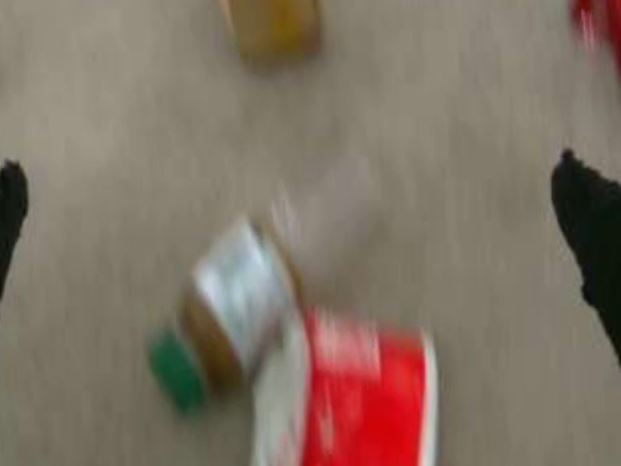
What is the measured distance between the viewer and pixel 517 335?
0.397m

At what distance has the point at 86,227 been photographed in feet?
1.573

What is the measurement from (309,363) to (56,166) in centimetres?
27.4

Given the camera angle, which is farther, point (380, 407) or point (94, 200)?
point (94, 200)

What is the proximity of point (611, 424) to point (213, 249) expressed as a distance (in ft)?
0.827

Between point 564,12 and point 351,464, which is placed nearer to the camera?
point 351,464

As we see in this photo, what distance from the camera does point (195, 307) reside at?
0.375m

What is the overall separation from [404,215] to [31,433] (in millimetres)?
268

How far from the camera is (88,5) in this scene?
0.618 m

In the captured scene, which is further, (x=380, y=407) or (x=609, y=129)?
(x=609, y=129)

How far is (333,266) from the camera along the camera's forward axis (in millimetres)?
433

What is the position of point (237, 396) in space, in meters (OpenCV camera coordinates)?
(-0.046, 0.075, 0.397)

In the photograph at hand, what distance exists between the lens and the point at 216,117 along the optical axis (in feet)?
1.704

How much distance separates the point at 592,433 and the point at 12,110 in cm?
48.8

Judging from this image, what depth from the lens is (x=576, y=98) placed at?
479mm

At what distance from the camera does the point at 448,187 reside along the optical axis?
1.494 feet

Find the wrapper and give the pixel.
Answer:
[347,456]

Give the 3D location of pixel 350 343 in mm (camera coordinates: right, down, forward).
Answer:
(21, 47, 378)
